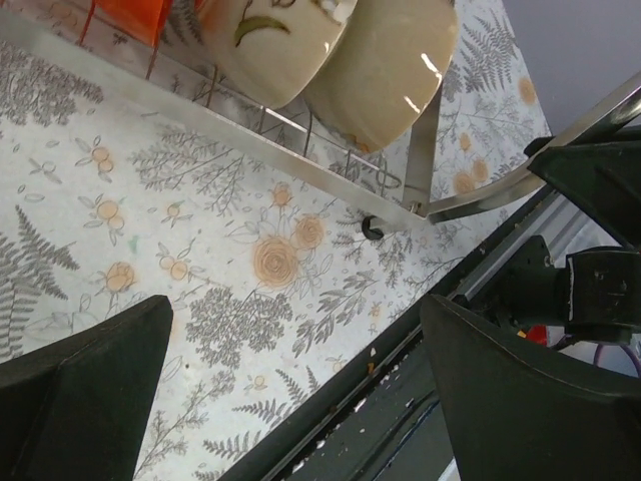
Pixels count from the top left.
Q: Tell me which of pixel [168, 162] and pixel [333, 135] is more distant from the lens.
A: pixel [333, 135]
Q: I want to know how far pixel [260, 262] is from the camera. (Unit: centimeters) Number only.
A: 33.2
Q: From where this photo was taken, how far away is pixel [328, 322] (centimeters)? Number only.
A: 36.2
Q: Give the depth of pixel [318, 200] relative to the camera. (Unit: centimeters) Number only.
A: 37.1
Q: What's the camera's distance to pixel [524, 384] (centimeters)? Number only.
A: 8.3
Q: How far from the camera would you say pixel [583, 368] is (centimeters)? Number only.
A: 8.5
